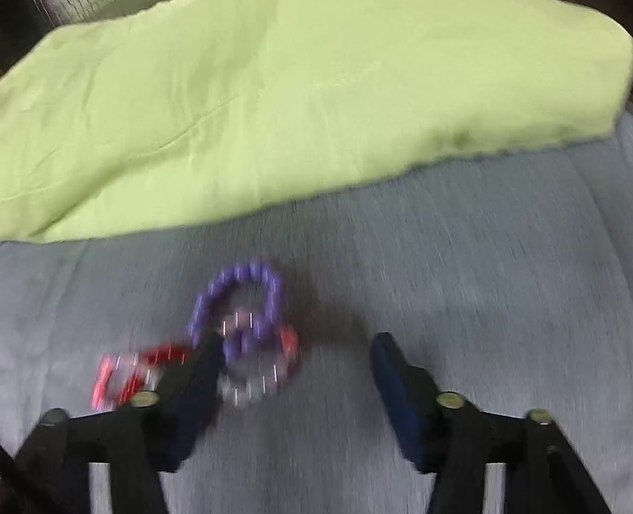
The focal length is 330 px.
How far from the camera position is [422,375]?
90mm

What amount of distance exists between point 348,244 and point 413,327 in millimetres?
57

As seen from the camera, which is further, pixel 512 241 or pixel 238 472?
pixel 512 241

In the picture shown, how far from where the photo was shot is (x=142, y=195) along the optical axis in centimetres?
19.7

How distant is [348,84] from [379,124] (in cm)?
3.0

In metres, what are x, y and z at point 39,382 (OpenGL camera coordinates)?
(-0.203, -0.096, -0.161)

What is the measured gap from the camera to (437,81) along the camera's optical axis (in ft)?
0.495

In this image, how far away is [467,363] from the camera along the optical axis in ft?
0.441

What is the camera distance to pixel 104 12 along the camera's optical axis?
47.9cm

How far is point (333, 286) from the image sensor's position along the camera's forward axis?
0.165 metres

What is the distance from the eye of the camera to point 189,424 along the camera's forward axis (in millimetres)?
77

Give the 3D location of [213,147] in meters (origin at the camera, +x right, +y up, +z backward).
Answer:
(-0.064, 0.069, -0.187)

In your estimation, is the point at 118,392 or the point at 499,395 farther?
the point at 118,392

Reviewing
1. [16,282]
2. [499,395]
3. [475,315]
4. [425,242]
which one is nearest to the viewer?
[499,395]

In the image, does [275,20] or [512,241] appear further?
[275,20]

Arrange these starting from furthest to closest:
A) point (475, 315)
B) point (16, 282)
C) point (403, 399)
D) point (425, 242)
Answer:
point (16, 282)
point (425, 242)
point (475, 315)
point (403, 399)

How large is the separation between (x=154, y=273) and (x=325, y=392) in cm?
13.0

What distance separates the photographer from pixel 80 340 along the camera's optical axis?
0.173m

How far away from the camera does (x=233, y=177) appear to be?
18.9 cm

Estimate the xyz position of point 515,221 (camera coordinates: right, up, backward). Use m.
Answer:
(0.119, 0.020, -0.166)

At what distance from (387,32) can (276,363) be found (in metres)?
0.196

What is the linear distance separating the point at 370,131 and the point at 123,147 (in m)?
0.158

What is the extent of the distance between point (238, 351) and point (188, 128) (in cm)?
14.0
